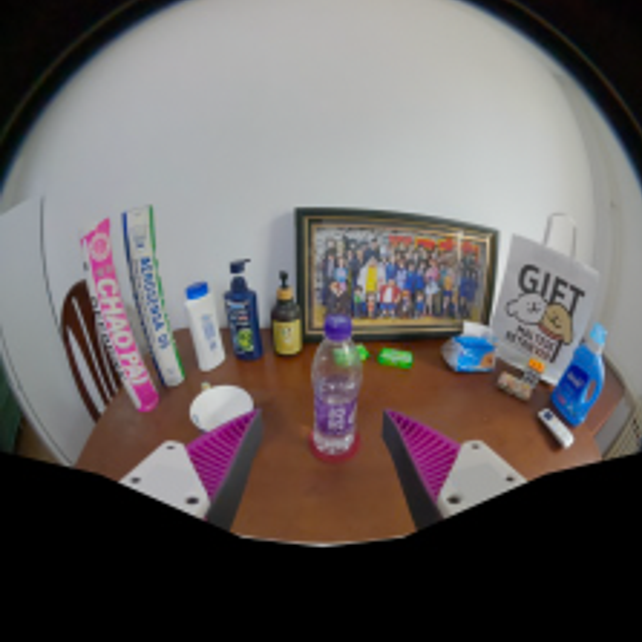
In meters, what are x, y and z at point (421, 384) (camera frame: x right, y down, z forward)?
(0.225, 0.142, 0.520)

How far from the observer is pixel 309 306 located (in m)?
0.641

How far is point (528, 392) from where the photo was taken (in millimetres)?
427

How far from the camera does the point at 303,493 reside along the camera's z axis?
30.2 cm

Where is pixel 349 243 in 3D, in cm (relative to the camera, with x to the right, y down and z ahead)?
(7.1, -19.4, 60.6)

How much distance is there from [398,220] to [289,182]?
0.967 feet

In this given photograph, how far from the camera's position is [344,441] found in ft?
1.140

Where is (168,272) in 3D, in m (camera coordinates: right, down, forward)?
(-0.462, -0.146, 0.649)

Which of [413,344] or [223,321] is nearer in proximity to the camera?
[413,344]

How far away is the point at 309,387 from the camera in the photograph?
20.33 inches

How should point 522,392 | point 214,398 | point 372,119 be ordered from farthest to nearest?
1. point 372,119
2. point 522,392
3. point 214,398

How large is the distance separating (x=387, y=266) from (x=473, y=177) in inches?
16.28

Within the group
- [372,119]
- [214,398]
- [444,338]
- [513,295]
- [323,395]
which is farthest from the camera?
[444,338]

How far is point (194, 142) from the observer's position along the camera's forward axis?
0.489 metres

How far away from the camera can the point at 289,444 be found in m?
0.385

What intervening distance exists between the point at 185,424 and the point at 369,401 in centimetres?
36.7

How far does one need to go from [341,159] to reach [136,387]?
699 millimetres

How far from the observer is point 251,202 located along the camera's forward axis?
58.8 cm

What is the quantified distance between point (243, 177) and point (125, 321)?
1.485ft

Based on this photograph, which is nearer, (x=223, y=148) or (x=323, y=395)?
(x=323, y=395)

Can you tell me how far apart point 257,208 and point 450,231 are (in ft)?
1.721

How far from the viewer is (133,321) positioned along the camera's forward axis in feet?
2.239

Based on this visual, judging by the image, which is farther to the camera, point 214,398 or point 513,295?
point 513,295
